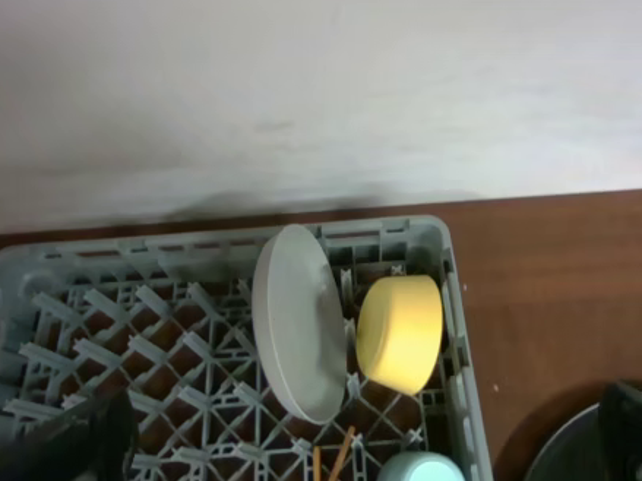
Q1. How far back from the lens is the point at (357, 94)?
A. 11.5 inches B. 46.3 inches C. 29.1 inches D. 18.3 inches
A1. D.

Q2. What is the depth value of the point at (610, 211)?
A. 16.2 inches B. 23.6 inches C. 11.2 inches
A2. B.

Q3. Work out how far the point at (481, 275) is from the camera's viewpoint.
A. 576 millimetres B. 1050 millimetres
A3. A.

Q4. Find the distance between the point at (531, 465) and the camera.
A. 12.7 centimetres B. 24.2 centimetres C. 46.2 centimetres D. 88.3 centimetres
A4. C.

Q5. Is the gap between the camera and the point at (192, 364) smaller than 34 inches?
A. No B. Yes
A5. B.

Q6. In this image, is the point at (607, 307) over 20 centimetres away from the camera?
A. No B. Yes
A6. B.

